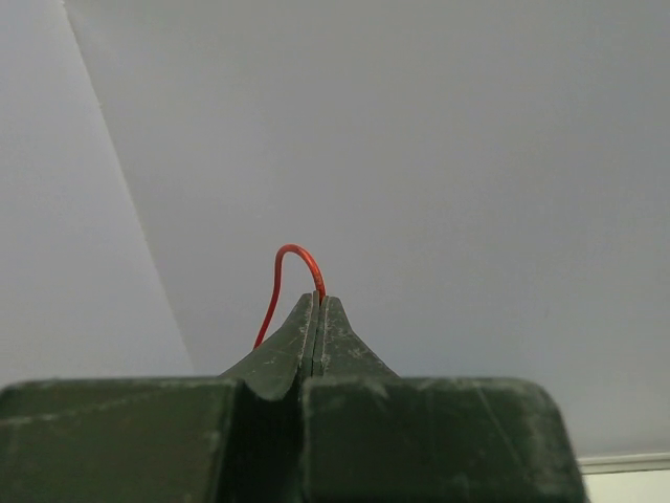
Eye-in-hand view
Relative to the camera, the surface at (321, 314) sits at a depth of 12.1 centimetres.
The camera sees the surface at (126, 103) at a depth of 58.3 centimetres.
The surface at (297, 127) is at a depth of 58.7 centimetres.
